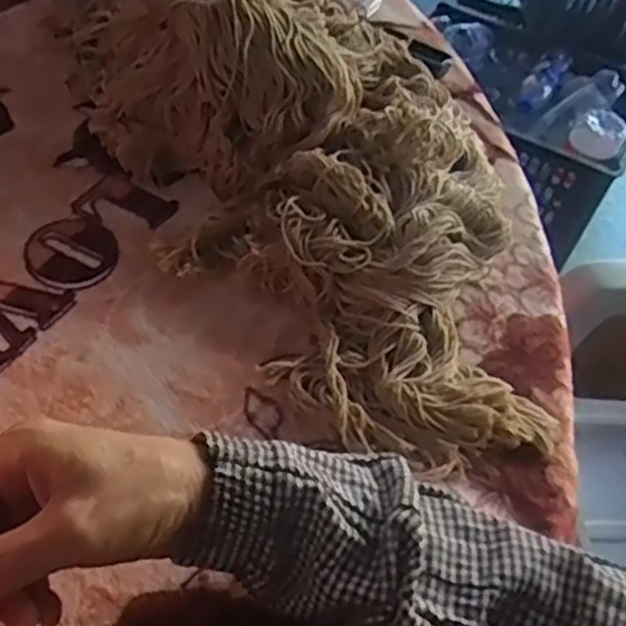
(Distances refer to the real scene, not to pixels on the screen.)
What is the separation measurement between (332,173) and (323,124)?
43mm

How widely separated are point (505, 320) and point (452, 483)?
12.8 cm

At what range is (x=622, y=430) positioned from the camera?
869mm

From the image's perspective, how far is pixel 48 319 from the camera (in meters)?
0.443

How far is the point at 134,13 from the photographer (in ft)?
1.734

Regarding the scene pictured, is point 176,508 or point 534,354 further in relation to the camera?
point 534,354

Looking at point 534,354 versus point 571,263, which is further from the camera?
point 571,263

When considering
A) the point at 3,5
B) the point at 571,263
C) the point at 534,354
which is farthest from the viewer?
the point at 571,263

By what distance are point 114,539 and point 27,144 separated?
0.359 meters

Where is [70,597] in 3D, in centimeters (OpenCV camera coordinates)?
(-11.5, 13.6, 34.4)

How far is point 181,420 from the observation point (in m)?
0.413

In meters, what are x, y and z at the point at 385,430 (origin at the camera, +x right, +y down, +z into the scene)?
(0.039, 0.064, 0.413)

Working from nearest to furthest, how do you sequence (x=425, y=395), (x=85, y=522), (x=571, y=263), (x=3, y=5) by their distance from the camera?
1. (x=85, y=522)
2. (x=425, y=395)
3. (x=3, y=5)
4. (x=571, y=263)

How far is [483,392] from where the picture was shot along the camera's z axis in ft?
1.421

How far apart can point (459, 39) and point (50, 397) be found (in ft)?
4.190

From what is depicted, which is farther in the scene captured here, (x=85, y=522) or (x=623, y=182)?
(x=623, y=182)

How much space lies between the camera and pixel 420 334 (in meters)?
0.448

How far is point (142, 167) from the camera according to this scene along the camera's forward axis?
525 mm

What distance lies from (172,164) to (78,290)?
12.1 centimetres

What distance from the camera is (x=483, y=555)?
0.319 m

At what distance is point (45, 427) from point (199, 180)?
0.913 feet

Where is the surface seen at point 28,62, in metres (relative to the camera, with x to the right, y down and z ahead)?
(-0.221, -0.194, 0.586)

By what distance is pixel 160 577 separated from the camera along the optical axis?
0.355 m
